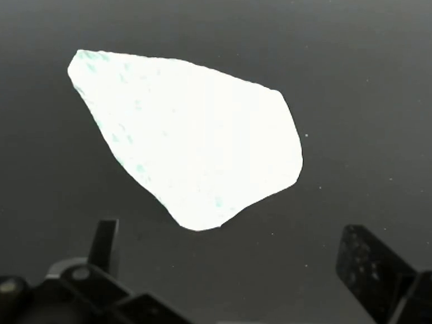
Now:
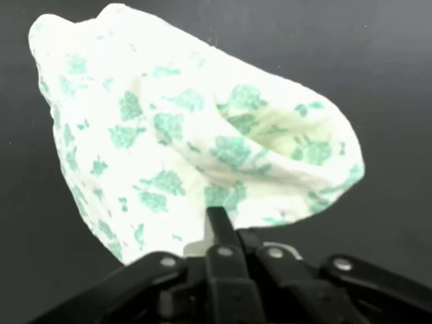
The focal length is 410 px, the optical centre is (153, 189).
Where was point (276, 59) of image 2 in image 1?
[428, 236]
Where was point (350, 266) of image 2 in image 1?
on the gripper
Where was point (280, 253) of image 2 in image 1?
on the gripper
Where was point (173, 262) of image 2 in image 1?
on the gripper
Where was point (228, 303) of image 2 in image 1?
on the gripper
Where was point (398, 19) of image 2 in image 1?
out of view
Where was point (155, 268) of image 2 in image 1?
on the gripper
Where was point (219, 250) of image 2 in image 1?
on the gripper
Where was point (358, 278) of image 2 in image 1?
on the gripper
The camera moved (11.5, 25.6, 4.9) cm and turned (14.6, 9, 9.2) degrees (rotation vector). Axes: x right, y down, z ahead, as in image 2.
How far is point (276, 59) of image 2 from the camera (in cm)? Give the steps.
In image 1: (428, 236)
Lens distortion: small
With the camera's turn undone = (428, 236) rotated by (-14.6, -9, -9.2) degrees = (365, 299)
Disparity in y = 299 - 59 = 240 px
Pixels from centre = 299 - 189 = 110 px
Depth = (focal length * move down - pixels from centre * move ahead) / disparity = (410 * 25.6 - 110 * 4.9) / 240 = (10496 - 539) / 240 = 9957 / 240 = 41.5 cm
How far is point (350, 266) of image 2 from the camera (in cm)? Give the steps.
In image 1: it moves with the camera, so can't triangulate
Depth by eye ≈ 11.9 cm
